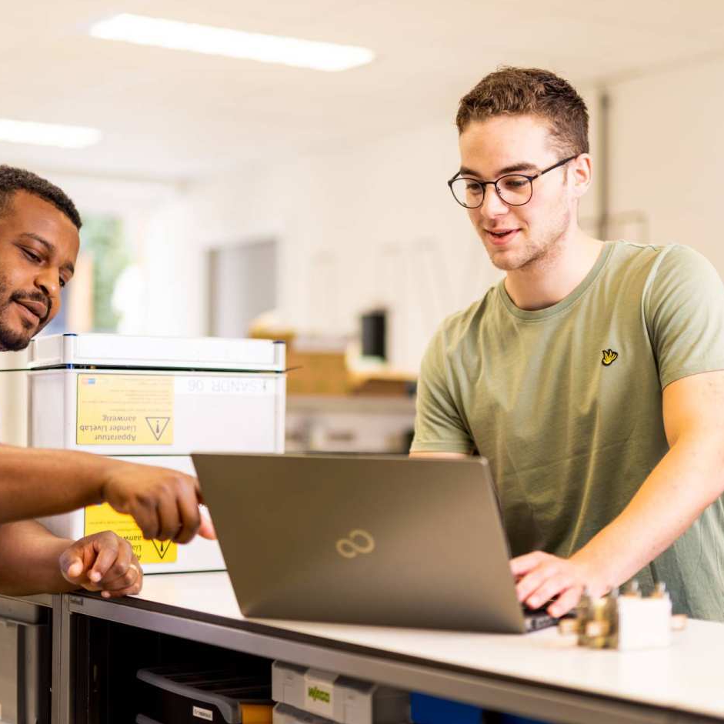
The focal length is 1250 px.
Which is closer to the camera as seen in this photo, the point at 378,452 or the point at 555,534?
the point at 555,534

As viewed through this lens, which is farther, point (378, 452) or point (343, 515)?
point (378, 452)

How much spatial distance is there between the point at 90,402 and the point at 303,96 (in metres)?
4.68

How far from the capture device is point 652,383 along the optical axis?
5.73 ft

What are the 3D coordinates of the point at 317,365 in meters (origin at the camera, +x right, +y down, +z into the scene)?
(-0.23, 0.02, 6.30)

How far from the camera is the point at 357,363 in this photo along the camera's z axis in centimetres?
643

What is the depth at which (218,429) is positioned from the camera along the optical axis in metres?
2.14

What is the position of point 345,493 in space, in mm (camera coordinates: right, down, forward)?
(-17, 136, 1287)

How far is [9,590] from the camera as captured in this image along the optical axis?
1.89m

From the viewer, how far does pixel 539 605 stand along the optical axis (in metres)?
1.36

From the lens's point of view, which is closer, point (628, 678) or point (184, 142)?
point (628, 678)

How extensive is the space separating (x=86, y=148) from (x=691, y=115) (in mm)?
3983

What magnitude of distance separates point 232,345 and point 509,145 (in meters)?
0.65

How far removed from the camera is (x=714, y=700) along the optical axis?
1040mm

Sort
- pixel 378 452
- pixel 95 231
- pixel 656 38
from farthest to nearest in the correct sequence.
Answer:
pixel 95 231 > pixel 378 452 > pixel 656 38

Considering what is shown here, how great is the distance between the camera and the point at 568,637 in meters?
1.29

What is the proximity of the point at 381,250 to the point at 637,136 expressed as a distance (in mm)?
2005

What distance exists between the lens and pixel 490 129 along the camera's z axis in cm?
176

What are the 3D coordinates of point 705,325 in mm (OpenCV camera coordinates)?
(461, -50, 1675)

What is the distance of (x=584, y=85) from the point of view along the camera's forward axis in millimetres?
6053

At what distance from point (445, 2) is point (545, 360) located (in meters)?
3.30

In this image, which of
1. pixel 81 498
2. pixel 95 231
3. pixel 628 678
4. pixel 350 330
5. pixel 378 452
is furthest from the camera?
pixel 95 231

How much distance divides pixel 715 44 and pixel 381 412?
8.30 ft
